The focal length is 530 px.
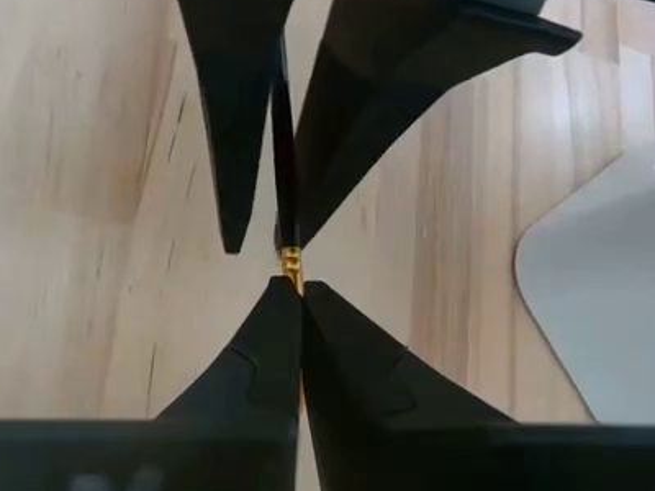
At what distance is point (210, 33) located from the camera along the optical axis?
0.09m

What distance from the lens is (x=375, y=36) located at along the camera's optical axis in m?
0.12

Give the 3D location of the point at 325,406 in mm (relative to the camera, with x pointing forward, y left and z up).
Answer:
(84, 1, -25)

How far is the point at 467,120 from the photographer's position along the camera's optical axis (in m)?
0.25

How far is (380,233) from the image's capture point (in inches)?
8.52

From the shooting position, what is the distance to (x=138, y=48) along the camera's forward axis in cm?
18.7

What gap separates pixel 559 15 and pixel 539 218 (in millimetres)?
112

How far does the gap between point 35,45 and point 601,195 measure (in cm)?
22.2

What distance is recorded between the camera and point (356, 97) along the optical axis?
0.12 metres

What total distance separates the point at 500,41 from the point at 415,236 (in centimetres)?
12.5

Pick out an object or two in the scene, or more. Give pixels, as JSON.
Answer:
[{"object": "gold ferrule", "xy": [290, 269]}]

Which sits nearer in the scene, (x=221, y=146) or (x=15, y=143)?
(x=221, y=146)

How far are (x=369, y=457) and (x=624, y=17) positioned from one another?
32.4cm

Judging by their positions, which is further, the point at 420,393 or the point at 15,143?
the point at 15,143

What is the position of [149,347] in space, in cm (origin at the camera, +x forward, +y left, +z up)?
(17.0, 5.9, -3.4)

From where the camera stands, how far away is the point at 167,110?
188mm

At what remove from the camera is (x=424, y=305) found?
219mm

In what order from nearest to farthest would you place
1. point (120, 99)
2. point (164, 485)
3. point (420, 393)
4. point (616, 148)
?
point (164, 485) < point (420, 393) < point (120, 99) < point (616, 148)
